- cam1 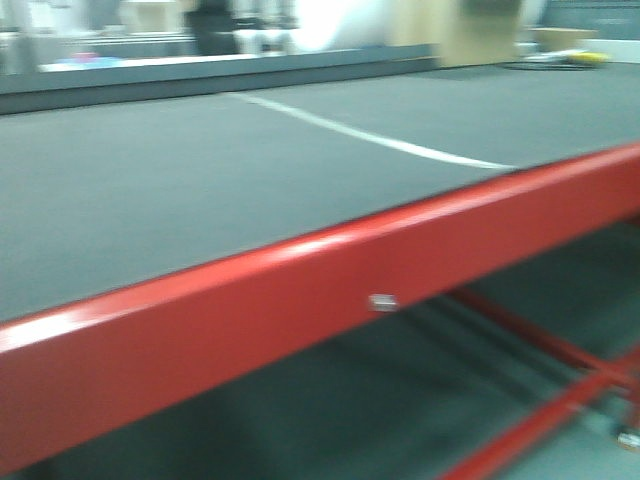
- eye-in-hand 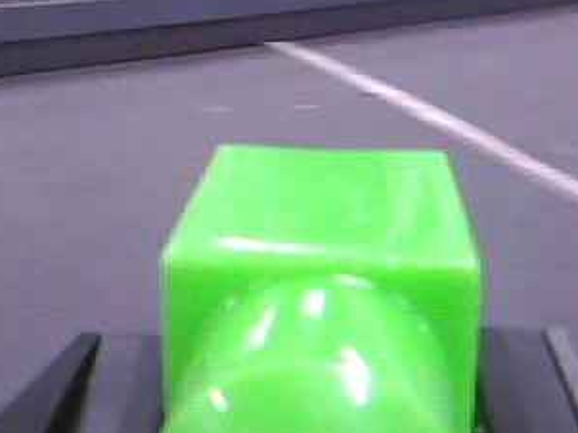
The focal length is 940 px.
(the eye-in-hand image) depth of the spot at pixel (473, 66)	115.7 centimeters
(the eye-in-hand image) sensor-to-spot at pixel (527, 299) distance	67.9 centimeters
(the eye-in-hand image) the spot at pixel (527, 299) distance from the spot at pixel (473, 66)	54.0 centimeters
